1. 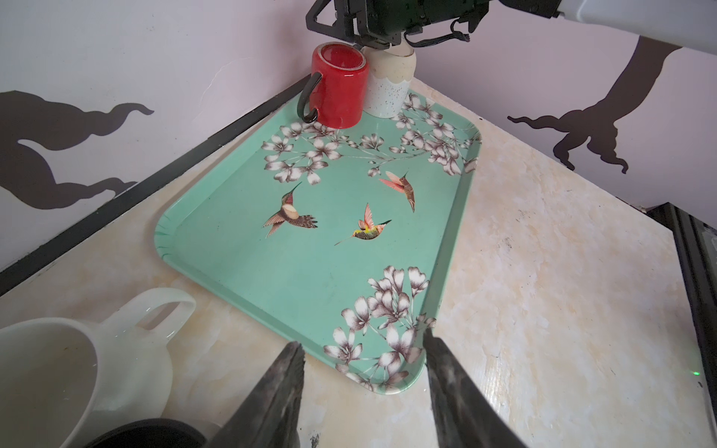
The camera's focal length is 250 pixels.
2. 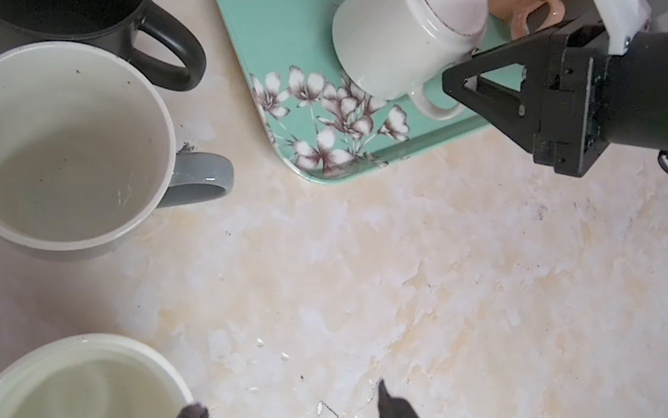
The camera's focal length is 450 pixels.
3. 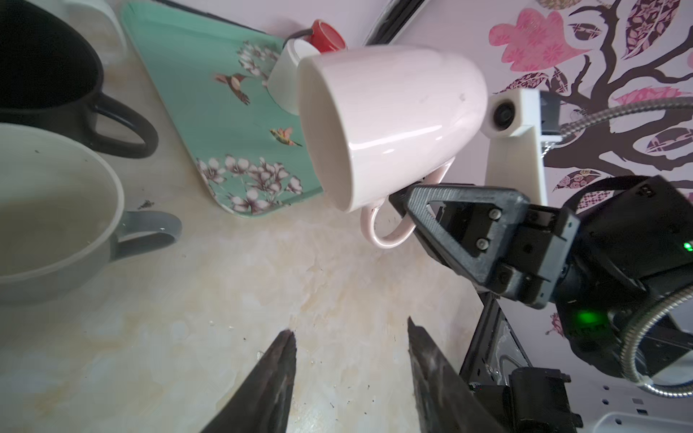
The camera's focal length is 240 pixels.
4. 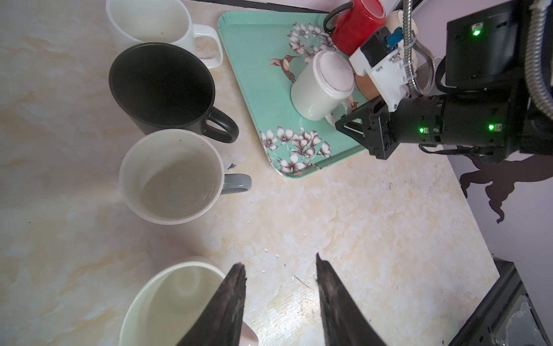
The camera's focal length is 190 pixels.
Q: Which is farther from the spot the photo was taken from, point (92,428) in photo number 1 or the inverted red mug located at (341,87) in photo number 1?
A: the inverted red mug located at (341,87) in photo number 1
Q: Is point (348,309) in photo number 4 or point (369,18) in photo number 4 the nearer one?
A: point (348,309) in photo number 4
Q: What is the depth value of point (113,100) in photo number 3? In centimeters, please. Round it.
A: approximately 17 cm
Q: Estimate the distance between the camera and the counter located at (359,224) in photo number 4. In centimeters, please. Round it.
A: approximately 36 cm
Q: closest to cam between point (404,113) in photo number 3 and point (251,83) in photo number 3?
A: point (404,113) in photo number 3
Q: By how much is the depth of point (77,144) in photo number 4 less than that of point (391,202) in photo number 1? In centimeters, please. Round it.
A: 13 cm
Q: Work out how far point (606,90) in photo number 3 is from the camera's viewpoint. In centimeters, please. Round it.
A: approximately 46 cm
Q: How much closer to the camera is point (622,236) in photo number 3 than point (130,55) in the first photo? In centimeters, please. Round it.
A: 8 cm
